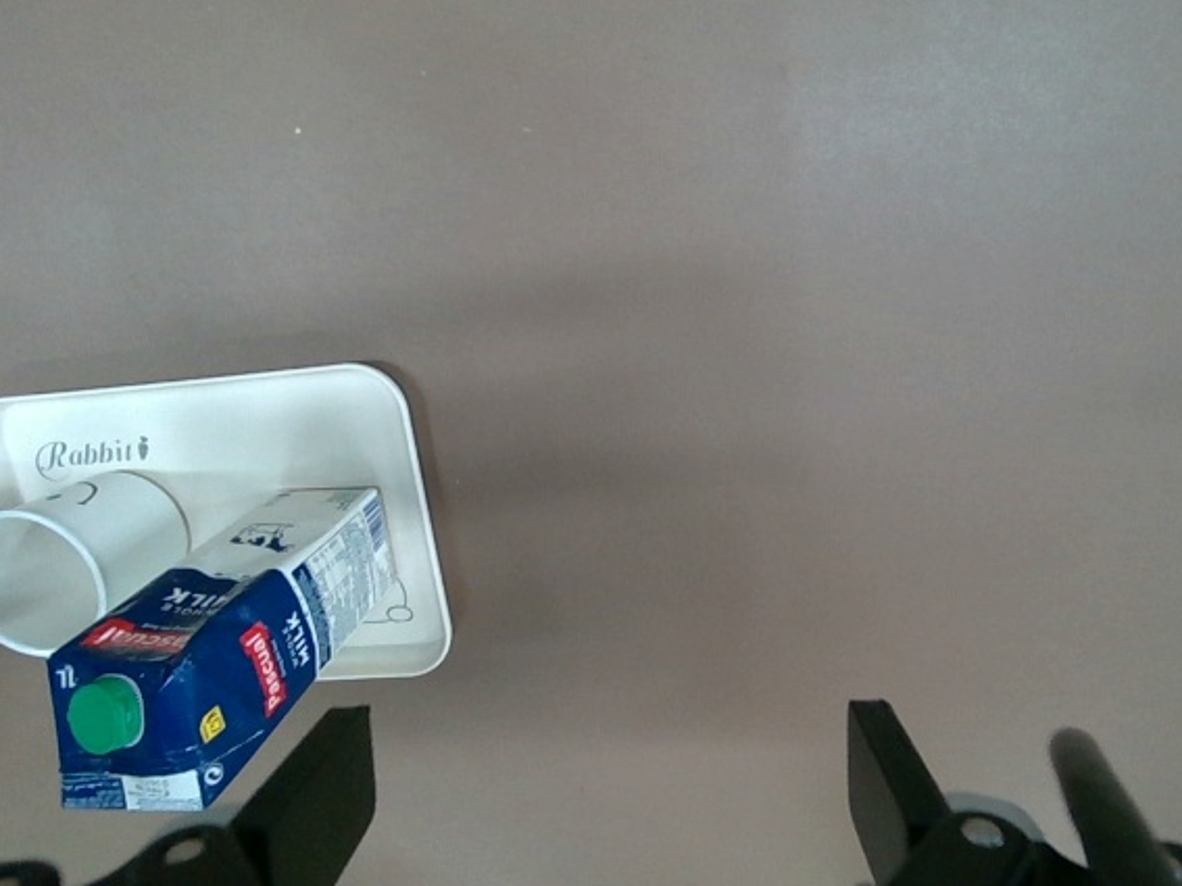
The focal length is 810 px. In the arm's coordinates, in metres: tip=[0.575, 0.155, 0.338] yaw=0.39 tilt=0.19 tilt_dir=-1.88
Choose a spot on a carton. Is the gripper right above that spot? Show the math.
Carton: pixel (169, 691)
Where the gripper would land: (708, 377)
Offset right in the picture ≈ -0.220 m
Offset up in the picture ≈ -0.098 m
Picture right, in the arm's axes = (cos(yaw), sin(yaw)) = (cos(0.39), sin(0.39)) = (0.925, 0.380)
Picture up, in the arm's axes = (-sin(yaw), cos(yaw)) = (-0.380, 0.925)
Move = offset right · picture right + offset up · picture up = -0.220 · (0.925, 0.380) + (-0.098) · (-0.380, 0.925) = (-0.166, -0.174) m
New position = tip + move = (0.575, 0.155) + (-0.166, -0.174) = (0.409, -0.019) m
Distance to move = √((-0.166)² + (-0.174)²) = 0.240 m
Lined up (within 0.02 m)? 0.240 ≥ 0.02, so no
